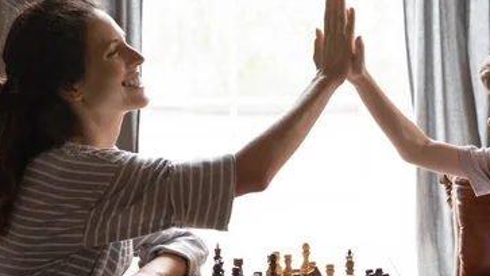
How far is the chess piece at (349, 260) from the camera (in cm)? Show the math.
Opposite edges: (350, 248), (350, 275)
True size ≈ 4.9 cm
Size in pixels = 275 - 248 = 27 px
Focal length ≈ 920 px
Depth = focal length × true size / size in pixels = 920 × 4.9 / 27 = 167.0 cm
